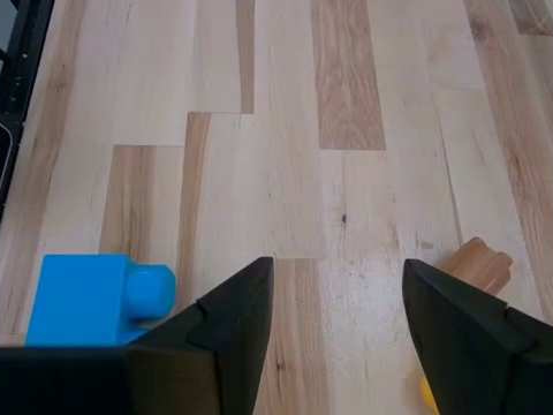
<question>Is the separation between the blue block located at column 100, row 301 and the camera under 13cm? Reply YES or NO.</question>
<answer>NO.</answer>
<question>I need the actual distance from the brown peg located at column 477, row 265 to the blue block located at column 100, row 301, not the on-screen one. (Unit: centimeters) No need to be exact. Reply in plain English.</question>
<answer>Straight-line distance, the brown peg located at column 477, row 265 to the blue block located at column 100, row 301: 19cm.</answer>
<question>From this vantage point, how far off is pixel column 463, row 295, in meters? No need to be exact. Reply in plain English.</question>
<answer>The depth of pixel column 463, row 295 is 0.08m.</answer>
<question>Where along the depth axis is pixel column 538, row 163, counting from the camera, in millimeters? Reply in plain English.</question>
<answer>The depth of pixel column 538, row 163 is 256mm.</answer>
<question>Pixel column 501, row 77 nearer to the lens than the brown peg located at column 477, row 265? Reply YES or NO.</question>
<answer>NO.</answer>
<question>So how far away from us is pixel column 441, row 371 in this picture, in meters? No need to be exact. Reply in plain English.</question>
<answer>Relative to the camera, pixel column 441, row 371 sits at a depth of 0.08m.</answer>
